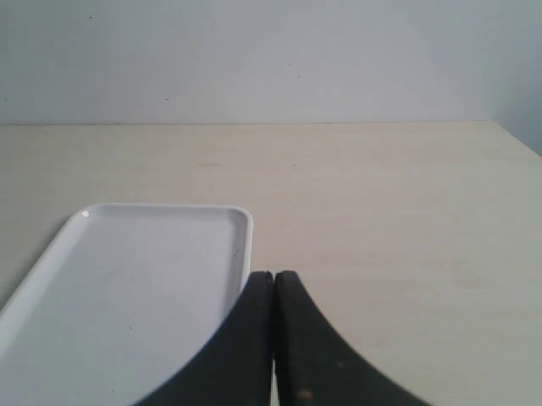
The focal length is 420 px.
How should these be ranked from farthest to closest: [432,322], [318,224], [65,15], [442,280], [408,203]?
1. [65,15]
2. [408,203]
3. [318,224]
4. [442,280]
5. [432,322]

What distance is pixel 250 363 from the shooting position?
0.073 metres

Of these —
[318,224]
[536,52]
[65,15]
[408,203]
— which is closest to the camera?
[318,224]

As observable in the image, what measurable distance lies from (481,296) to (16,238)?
0.455m

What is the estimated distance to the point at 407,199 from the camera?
0.509 m

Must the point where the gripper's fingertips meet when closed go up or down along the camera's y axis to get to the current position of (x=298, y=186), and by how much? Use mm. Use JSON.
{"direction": "up", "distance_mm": 34}

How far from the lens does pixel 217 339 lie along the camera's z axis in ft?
0.267

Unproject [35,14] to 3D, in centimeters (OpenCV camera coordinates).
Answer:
(-32.9, -24.1, 59.0)

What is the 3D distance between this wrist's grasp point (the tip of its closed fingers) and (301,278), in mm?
276

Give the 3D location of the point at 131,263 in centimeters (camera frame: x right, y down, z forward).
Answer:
(-13.2, 7.4, 40.3)

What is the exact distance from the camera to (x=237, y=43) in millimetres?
623

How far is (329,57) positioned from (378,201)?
0.258 m

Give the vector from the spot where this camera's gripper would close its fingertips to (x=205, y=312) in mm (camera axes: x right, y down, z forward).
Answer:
(-56, 72, 232)

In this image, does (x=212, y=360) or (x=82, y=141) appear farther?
(x=82, y=141)

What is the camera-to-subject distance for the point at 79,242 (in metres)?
0.428

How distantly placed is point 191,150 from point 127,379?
370 mm

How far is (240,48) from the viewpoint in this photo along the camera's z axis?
24.69 inches

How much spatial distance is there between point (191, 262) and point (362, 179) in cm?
26.0

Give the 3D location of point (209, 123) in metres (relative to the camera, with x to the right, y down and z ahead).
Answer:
(-0.101, -0.106, 0.703)

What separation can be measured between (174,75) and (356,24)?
28.4 cm

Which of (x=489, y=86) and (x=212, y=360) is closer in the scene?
(x=212, y=360)

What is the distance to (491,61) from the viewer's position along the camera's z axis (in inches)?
25.67

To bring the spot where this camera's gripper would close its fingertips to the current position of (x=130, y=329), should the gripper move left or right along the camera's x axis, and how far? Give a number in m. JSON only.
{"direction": "left", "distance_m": 0.113}

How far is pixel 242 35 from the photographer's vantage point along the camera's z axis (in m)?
0.615

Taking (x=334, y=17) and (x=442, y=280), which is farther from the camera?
(x=334, y=17)

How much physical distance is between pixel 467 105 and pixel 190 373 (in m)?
0.733

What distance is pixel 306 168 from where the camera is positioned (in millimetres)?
573
